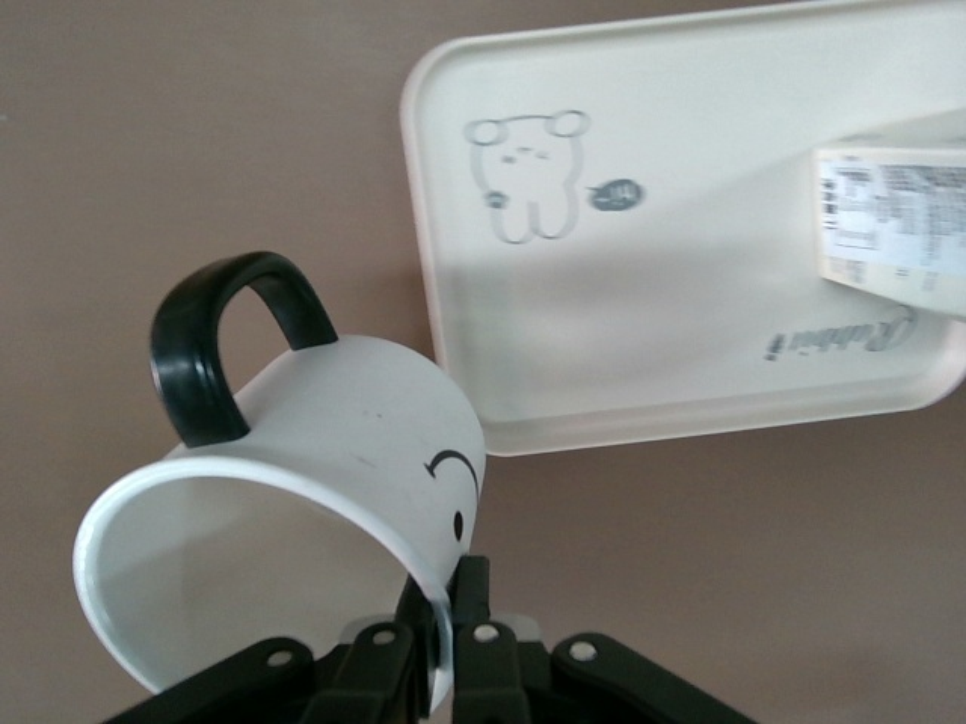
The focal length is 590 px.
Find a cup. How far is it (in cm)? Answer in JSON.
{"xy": [317, 489], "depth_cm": 12.1}
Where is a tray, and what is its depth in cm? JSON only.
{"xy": [612, 180], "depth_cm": 30.1}
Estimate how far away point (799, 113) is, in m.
0.294
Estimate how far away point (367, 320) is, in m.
0.323
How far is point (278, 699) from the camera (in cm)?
10.4
